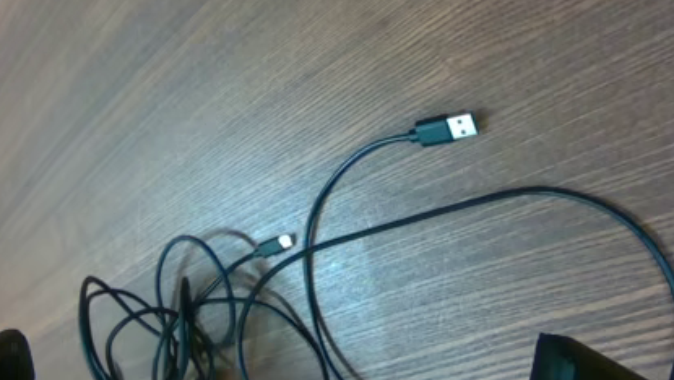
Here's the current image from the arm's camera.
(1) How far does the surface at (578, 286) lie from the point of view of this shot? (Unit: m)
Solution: About 0.245 metres from the camera.
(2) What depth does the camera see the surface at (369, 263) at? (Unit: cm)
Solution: 30.4 centimetres.
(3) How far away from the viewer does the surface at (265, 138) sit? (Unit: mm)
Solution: Its depth is about 345 millimetres.
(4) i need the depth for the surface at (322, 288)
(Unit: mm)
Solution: I'd estimate 323 millimetres.
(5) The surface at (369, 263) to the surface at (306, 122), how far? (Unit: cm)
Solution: About 9.4 centimetres.
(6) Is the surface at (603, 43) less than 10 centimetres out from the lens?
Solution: nope
